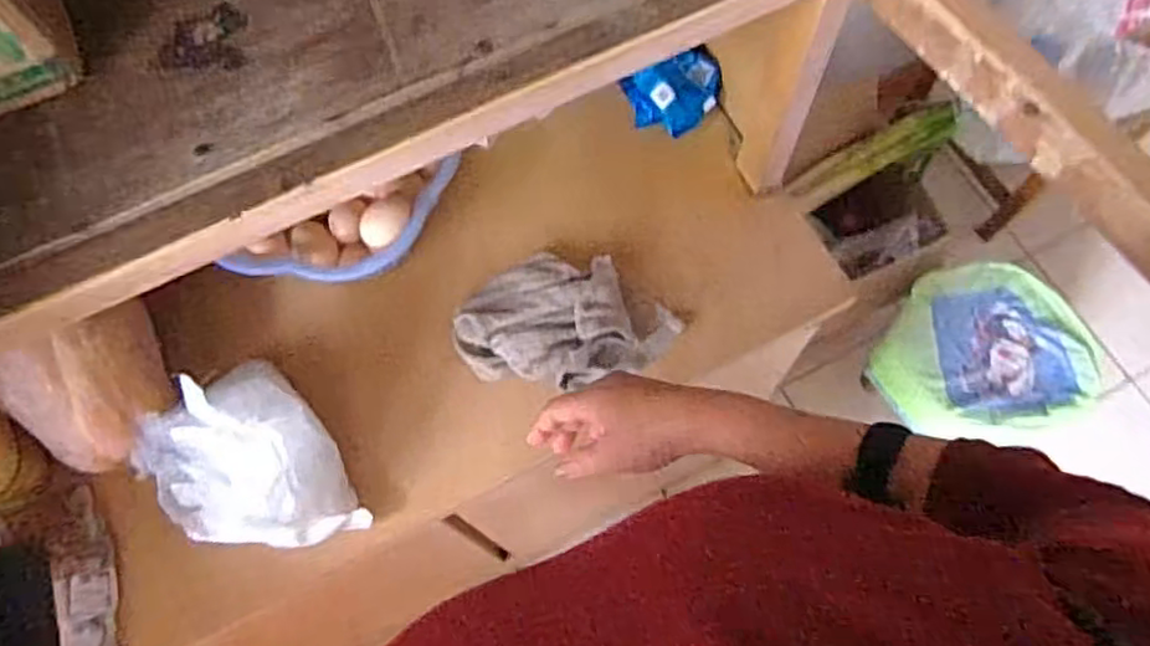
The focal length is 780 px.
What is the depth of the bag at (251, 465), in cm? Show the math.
Edge pixels: (131, 458), (342, 458)
True span ~ 18.4 cm
Span in pixels = 342 - 131 = 211 px
Distance = focal length * true span / span in pixels = 780 * 18.4 / 211 = 68.0 cm
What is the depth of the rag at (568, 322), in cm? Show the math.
Edge pixels: (452, 319), (684, 325)
True span ~ 22.7 cm
Span in pixels = sqrt((684 - 452)**2 + (325 - 319)**2) = 232 px
Distance = focal length * true span / span in pixels = 780 * 22.7 / 232 = 76.3 cm
